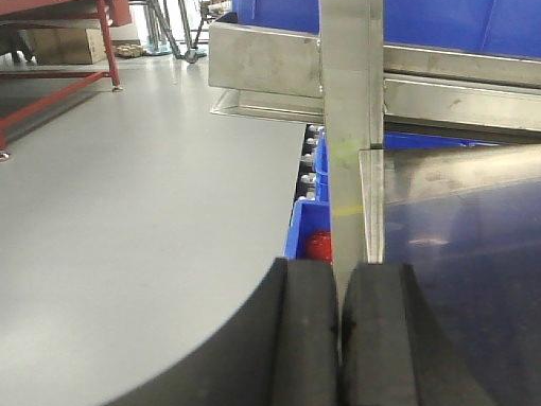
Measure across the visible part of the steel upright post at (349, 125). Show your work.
Physical size ≈ 6.0 cm
Endpoints: (325, 127), (382, 124)
Apparent size = sqrt((382 - 325)^2 + (127 - 124)^2) = 57 px
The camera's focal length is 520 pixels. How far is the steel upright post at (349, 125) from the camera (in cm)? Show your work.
Distance = focal length * physical size / apparent size = 520 * 6.0 / 57 = 54.7 cm
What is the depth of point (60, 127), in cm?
281.3
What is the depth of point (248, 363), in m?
0.079
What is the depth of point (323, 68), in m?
0.535
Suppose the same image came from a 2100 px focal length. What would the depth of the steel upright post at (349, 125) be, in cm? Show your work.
Distance = focal length * physical size / apparent size = 2100 * 6.0 / 57 = 221.1 cm
